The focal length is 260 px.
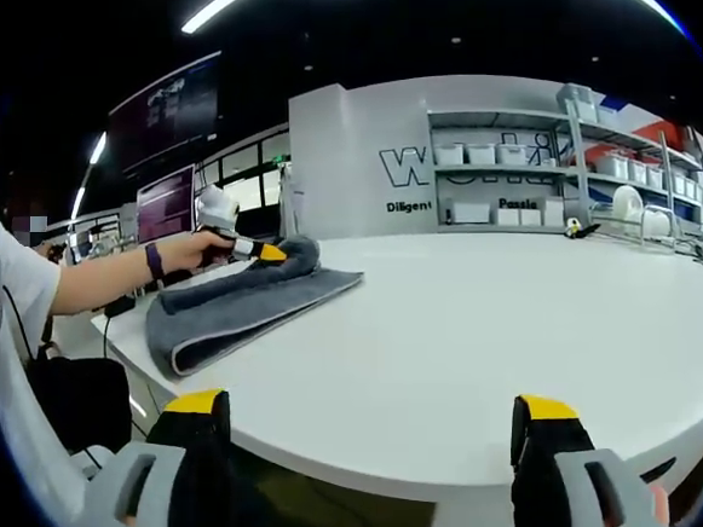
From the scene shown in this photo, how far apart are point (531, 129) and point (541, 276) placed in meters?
2.890

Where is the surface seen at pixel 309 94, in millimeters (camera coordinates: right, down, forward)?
(-562, -2158, 2712)

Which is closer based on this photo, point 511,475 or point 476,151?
point 511,475

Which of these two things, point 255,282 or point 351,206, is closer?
point 255,282

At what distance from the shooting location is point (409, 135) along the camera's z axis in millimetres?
2648

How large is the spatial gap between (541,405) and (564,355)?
0.447ft

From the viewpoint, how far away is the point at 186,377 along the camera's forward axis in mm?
192

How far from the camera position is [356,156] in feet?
9.427

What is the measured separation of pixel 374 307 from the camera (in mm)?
337

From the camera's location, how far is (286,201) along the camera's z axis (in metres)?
2.820

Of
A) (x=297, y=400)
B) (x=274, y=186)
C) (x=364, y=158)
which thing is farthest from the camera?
(x=274, y=186)

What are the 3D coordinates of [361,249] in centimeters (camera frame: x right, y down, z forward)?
(3.4, -4.9, 89.5)

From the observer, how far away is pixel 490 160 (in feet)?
6.706

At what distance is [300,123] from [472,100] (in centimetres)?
209.3

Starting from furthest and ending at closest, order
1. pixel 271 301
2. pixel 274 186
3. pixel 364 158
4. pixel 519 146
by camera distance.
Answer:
pixel 274 186 > pixel 364 158 > pixel 519 146 > pixel 271 301

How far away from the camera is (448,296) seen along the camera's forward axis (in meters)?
0.340

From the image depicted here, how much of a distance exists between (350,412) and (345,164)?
2914 mm

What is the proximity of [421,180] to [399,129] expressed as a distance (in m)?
0.674

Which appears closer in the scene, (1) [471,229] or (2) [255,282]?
(2) [255,282]

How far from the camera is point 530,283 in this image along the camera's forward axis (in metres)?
0.348

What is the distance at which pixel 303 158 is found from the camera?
2.932m

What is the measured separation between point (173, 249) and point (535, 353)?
0.499 m

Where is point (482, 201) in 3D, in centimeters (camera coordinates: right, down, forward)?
(143.2, -71.4, 251.3)
